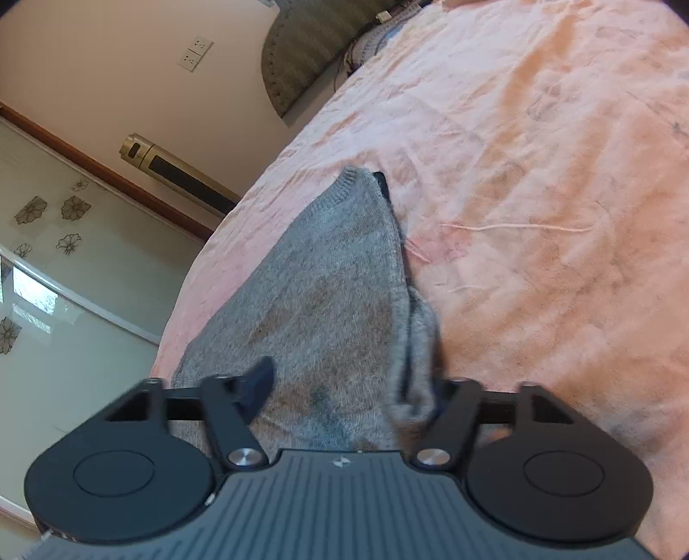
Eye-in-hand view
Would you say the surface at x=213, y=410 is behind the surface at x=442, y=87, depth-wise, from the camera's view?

No

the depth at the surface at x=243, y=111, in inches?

49.7 in

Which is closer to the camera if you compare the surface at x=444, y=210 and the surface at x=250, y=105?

The surface at x=444, y=210

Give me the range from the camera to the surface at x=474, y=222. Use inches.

6.4 in

